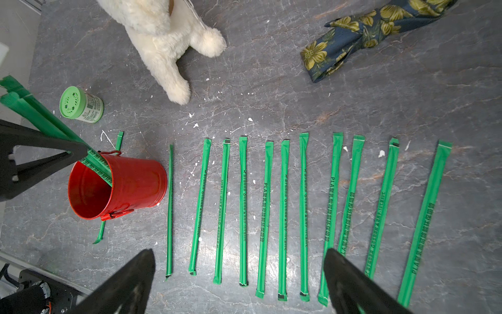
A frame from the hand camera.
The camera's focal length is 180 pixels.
1. How deep is the dark floral cloth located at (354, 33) relative to the fingertips, in the gripper's pointing direction (cm)?
24.0 cm
2. The dark floral cloth relative to the end effector axis, up/down, as seen from the wrist camera (cm)?
12.4 cm up
3. gripper has to go left to reach the dark floral cloth? Yes or no?
no
